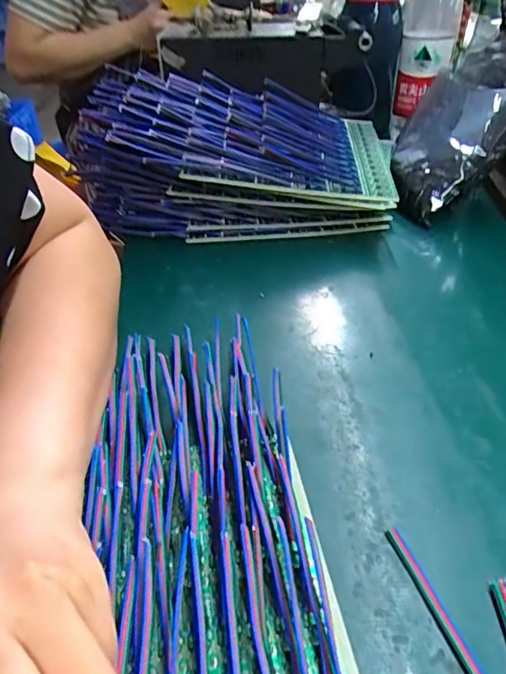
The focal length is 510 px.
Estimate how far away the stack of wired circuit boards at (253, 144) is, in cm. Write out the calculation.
Opposite edges: (68, 148), (392, 175)
True size ≈ 31.4 cm
Apparent size = √((392 - 68)² + (175 - 148)²) = 325 px
Depth = focal length × true size / apparent size = 510 × 31.4 / 325 = 49.3 cm
